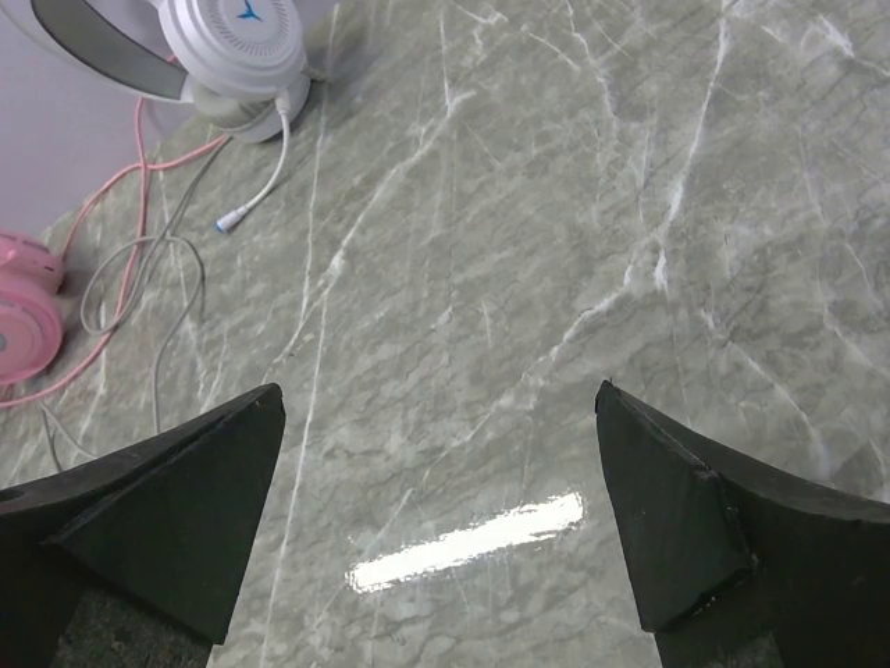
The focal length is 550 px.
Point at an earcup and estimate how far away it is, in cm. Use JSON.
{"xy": [32, 330], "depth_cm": 49.4}
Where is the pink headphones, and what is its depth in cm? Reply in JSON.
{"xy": [32, 272], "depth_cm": 51.3}
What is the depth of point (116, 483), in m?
0.082
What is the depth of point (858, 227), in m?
0.236
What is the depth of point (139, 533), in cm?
8.4
